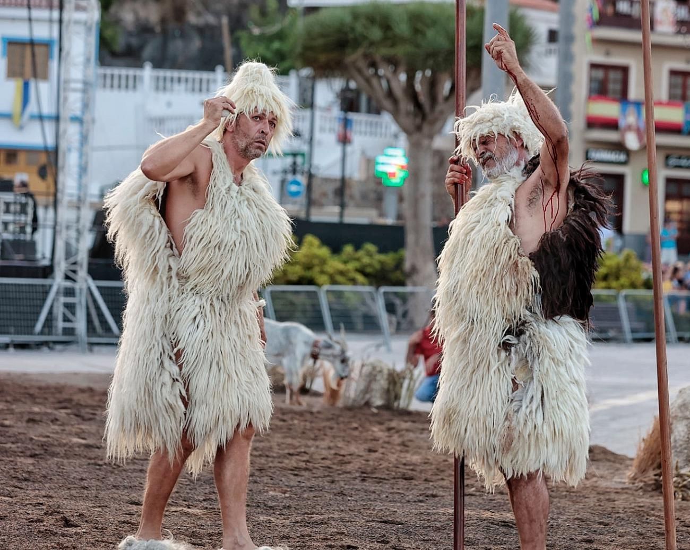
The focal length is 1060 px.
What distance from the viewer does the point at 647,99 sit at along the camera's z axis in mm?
4172

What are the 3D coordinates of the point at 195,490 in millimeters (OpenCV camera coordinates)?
(-828, 1195, 5898)

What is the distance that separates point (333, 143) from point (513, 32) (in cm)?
1516

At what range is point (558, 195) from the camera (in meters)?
4.02

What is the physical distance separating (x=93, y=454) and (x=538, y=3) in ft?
117

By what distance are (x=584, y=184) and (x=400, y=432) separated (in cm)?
480

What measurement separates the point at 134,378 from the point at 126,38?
44250 millimetres

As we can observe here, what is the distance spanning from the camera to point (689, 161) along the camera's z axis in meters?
35.7

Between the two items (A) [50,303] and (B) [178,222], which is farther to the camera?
(A) [50,303]

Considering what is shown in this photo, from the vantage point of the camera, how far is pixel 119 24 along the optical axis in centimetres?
4622

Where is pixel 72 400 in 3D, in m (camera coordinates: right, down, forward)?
(-2.34, 1.08, 9.13)

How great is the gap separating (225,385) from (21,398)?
538 centimetres

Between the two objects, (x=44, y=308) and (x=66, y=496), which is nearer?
(x=66, y=496)

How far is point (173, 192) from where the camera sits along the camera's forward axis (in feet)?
14.1

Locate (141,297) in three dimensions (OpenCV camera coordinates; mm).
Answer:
(-813, 89, 4250)

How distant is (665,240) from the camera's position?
26.8m

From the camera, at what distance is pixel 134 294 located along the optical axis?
430 cm

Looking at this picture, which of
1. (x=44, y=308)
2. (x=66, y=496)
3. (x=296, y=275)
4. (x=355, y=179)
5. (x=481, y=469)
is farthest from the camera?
(x=355, y=179)

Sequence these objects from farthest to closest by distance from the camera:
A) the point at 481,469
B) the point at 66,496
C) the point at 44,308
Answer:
1. the point at 44,308
2. the point at 66,496
3. the point at 481,469

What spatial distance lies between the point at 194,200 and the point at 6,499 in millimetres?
1940

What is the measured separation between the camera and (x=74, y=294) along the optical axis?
14391 mm

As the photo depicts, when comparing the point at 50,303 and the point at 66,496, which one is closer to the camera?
the point at 66,496

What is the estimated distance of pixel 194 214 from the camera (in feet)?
13.9
